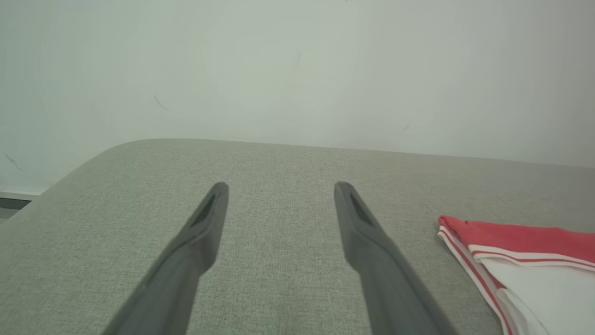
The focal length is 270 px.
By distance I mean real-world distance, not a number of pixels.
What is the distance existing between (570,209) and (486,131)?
35.4 centimetres

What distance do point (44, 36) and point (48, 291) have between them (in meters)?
0.630

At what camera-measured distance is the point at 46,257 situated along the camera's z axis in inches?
8.46

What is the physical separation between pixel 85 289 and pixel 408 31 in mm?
655

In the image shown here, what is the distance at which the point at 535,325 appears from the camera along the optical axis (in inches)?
7.21

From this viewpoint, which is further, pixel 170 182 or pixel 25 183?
pixel 25 183

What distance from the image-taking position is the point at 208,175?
1.156ft

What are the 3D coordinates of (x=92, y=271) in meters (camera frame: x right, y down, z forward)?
(-0.177, 0.090, 0.206)

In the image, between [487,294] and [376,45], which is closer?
[487,294]

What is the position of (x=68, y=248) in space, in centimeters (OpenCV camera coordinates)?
(-21.9, 7.7, 22.6)

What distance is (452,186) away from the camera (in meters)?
0.364

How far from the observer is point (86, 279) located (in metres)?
0.199

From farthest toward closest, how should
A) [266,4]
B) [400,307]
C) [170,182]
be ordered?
[266,4]
[170,182]
[400,307]

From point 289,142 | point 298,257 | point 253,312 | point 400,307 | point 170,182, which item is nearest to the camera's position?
point 400,307

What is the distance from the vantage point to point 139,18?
528 millimetres

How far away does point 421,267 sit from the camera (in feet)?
0.772

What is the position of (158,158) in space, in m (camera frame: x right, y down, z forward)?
(-0.219, -0.015, 0.403)

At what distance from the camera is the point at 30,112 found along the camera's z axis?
1.973 feet

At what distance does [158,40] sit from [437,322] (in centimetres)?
66.4

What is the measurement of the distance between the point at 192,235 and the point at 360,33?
22.98 inches

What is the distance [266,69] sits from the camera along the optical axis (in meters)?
0.581

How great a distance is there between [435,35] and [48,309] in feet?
2.352

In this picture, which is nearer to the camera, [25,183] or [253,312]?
[253,312]
